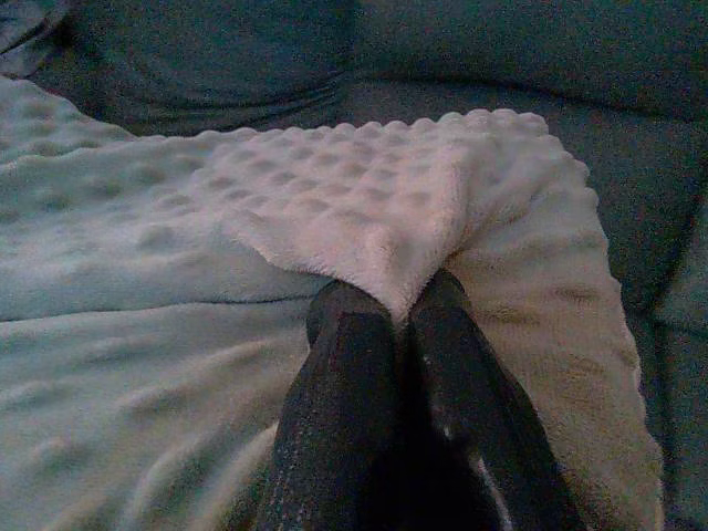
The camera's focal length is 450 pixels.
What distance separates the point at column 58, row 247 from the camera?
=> 12.4 cm
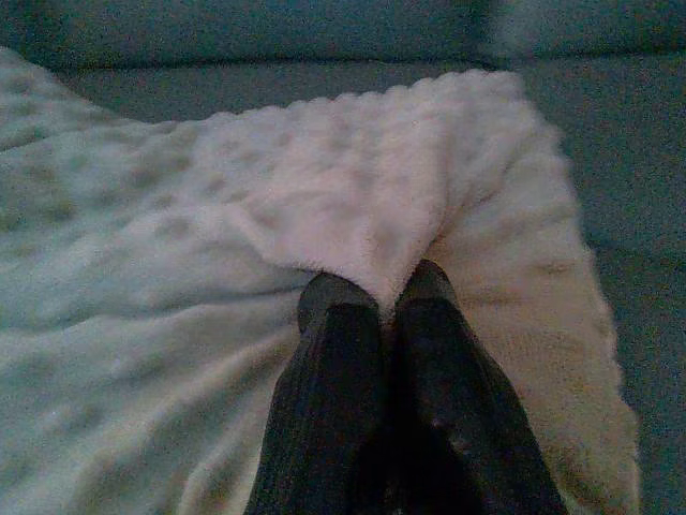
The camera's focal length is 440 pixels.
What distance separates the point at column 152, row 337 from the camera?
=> 9.5 cm
